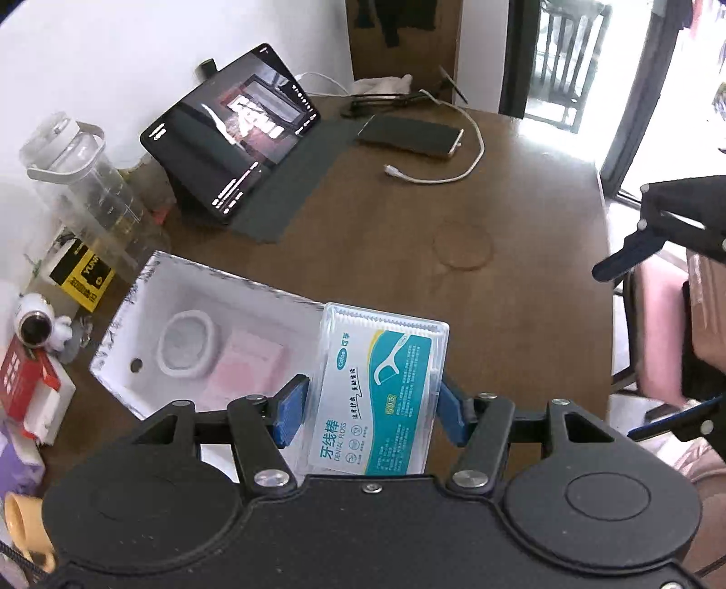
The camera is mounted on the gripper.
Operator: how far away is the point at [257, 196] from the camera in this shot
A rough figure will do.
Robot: 46 cm
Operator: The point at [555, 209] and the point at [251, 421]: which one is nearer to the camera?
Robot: the point at [251, 421]
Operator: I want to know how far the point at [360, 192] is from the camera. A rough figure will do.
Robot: 44 cm
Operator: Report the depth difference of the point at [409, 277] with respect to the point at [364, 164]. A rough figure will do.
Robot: -10 cm
